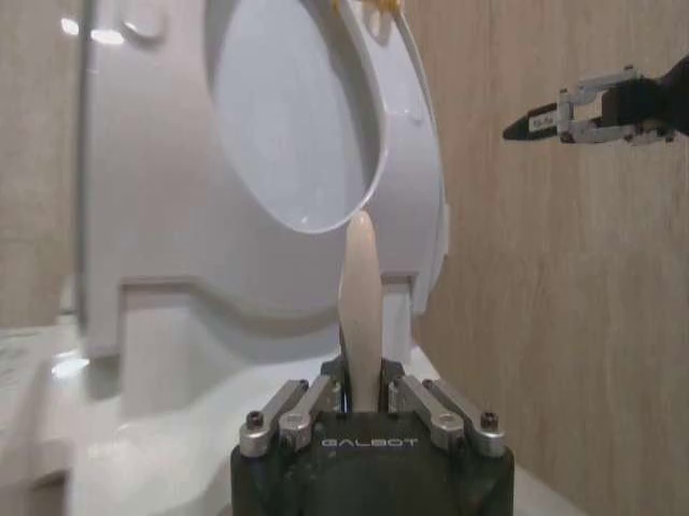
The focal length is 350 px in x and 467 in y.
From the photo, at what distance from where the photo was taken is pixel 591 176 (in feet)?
1.989

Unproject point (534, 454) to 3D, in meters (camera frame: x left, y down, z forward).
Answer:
(-0.376, 0.289, 0.694)

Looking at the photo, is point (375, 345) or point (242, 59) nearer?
point (375, 345)

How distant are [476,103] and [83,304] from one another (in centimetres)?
71.5

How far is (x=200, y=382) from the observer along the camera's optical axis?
1.022 feet

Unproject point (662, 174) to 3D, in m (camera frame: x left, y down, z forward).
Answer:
(-0.480, -0.100, 0.526)

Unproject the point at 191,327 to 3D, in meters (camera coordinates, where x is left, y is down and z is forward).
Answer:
(0.136, 0.043, 0.303)

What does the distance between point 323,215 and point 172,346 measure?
7.51 inches

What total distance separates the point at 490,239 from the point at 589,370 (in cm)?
25.1

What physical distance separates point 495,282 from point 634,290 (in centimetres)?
25.2

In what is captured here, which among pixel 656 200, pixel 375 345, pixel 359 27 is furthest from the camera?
pixel 656 200

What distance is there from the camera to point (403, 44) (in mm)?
452

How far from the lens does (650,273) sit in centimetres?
53.8

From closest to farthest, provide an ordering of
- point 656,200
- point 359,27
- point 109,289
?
point 109,289 → point 359,27 → point 656,200

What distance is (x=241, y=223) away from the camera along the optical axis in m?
0.302

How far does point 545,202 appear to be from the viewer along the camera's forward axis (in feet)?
2.211

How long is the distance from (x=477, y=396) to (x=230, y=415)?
65.8 cm

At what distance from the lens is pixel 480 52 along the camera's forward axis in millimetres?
722

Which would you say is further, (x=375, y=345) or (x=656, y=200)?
(x=656, y=200)

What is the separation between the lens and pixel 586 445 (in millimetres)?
615

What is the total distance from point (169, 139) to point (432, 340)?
2.536 ft

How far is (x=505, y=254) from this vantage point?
0.715 meters

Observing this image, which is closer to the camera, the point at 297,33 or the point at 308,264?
the point at 308,264
